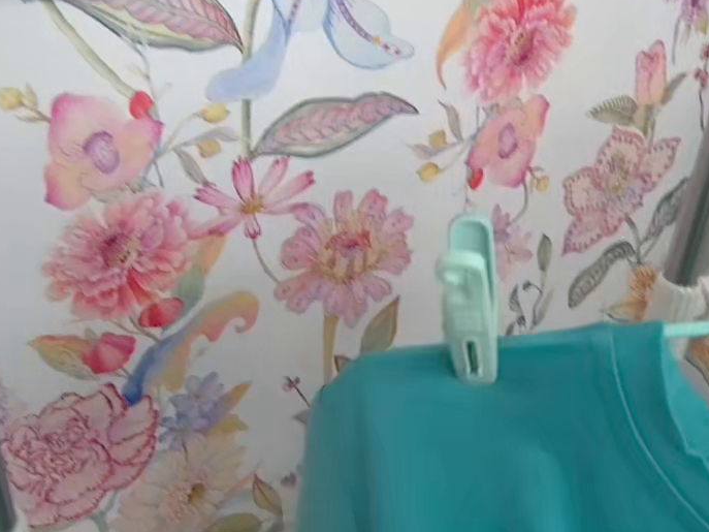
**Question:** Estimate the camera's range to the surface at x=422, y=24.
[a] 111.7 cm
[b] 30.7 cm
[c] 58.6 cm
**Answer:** c

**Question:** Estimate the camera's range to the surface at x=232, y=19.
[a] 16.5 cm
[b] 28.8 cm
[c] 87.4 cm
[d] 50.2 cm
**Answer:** d

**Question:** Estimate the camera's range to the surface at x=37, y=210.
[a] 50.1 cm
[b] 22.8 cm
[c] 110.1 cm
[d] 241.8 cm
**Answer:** a

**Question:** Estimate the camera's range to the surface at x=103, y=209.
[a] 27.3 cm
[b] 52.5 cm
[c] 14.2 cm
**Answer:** b

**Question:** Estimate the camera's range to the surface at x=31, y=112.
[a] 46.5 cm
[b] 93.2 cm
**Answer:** a

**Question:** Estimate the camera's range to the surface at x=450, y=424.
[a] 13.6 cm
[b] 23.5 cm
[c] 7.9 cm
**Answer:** b

